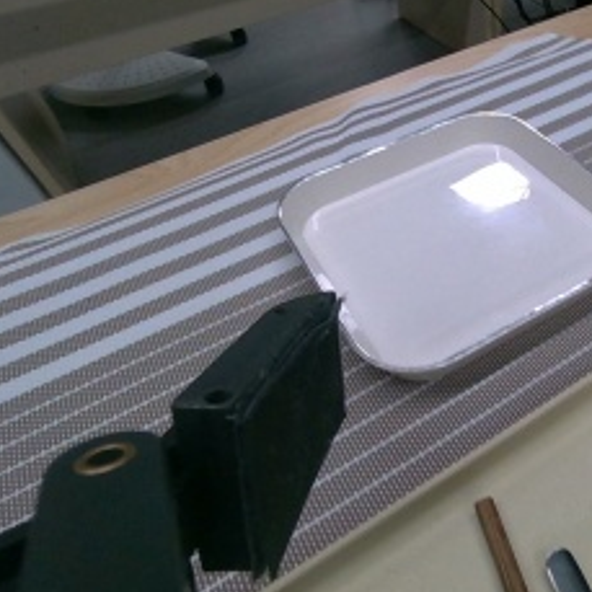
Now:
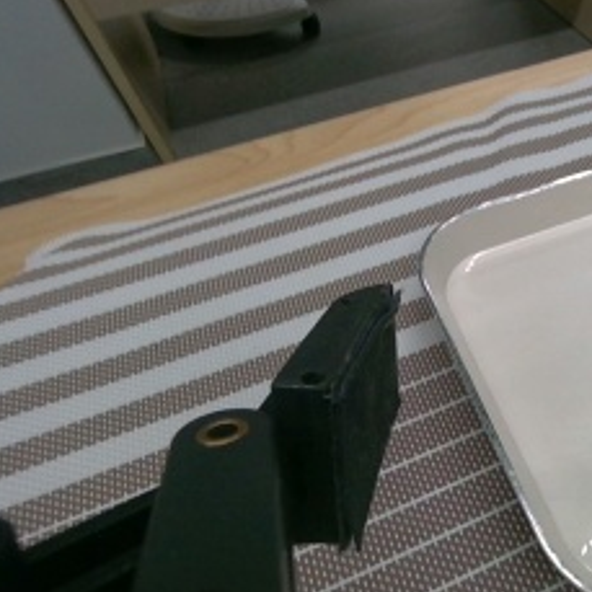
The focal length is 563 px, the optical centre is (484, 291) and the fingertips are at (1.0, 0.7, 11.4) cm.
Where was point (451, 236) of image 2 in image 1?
[300, 196]
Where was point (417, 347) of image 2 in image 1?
[277, 272]
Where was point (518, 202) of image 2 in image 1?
[348, 167]
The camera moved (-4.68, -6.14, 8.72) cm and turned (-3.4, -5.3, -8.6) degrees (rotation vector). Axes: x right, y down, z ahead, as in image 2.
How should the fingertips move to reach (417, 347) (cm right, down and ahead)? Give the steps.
In image 1: (277, 272)
Lens distortion: small
With the camera's turn undone = (277, 272) rotated by (3.4, 5.3, 8.6) degrees = (341, 213)
Parallax in y = 213 - 347 = -134 px
Pixels from centre = 213 - 291 = -78 px
Depth = (focal length * move down - pixels from centre * move ahead) / parallax = (563 * (-6.14) - (-78) * 8.72) / (-134) = (-3456.82 - (-680.16)) / (-134) = -2776.66 / (-134) = 20.7 cm
Right of the camera = (x - centre x) * depth / focal length = (417 - 484) * 20.7 / 563 = -2.5 cm
Down from the camera = (y - centre y) * depth / focal length = (347 - 291) * 20.7 / 563 = 2.1 cm
From the fingertips = (right, down, depth) - fingertips = (-2.5, 2.1, 20.7) - (1.0, 0.7, 11.4) = (-3.5, 1.4, 9.3) cm
Would closing now pinch that exact spot? no
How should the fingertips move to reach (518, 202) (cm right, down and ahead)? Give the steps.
In image 1: (348, 167)
Lens distortion: small
With the camera's turn undone = (348, 167) rotated by (3.4, 5.3, 8.6) degrees = (423, 119)
Parallax in x = 423 - 518 = -95 px
Pixels from centre = 423 - 484 = -61 px
Depth = (focal length * move right - pixels from centre * move ahead) / parallax = (563 * (-4.68) - (-61) * 8.72) / (-95) = (-2634.84 - (-531.92)) / (-95) = -2102.92 / (-95) = 22.1 cm
Right of the camera = (x - centre x) * depth / focal length = (518 - 484) * 22.1 / 563 = 1.3 cm
Down from the camera = (y - centre y) * depth / focal length = (202 - 291) * 22.1 / 563 = -3.5 cm
From the fingertips = (right, down, depth) - fingertips = (1.3, -3.5, 22.1) - (1.0, 0.7, 11.4) = (0.3, -4.2, 10.7) cm
Would closing now pinch that exact spot? no
